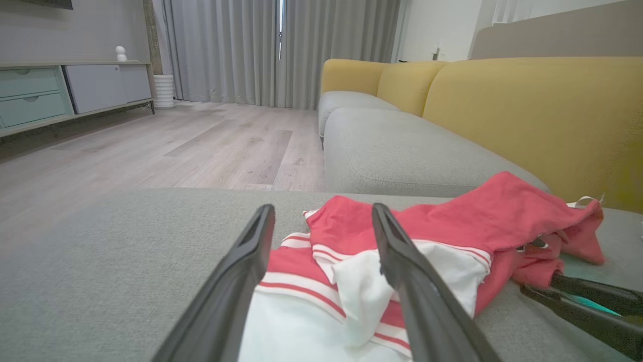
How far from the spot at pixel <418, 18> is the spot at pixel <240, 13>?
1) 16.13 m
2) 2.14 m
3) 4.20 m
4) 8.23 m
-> 2
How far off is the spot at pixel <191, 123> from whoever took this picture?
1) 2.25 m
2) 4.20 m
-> 1
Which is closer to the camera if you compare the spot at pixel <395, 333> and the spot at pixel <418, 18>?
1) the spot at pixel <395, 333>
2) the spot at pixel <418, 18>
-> 1
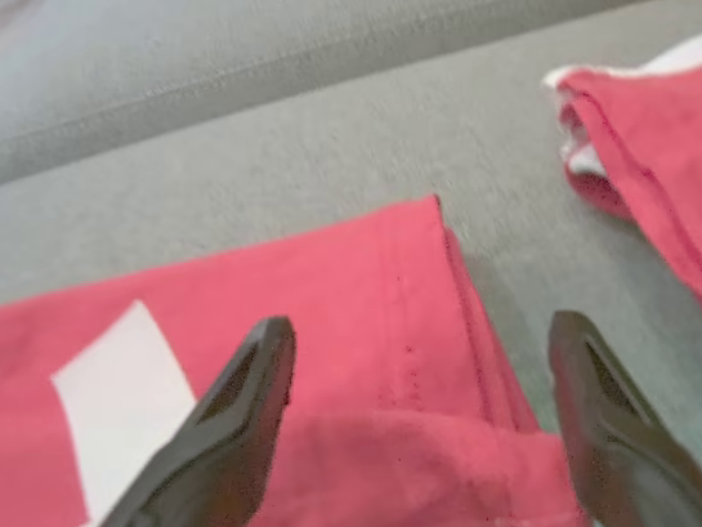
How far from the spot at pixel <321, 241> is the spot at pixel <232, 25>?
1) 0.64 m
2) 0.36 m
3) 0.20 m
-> 2
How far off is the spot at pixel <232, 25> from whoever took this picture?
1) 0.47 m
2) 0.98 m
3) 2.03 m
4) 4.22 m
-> 1
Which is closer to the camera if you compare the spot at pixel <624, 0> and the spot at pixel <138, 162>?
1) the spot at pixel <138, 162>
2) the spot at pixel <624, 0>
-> 1
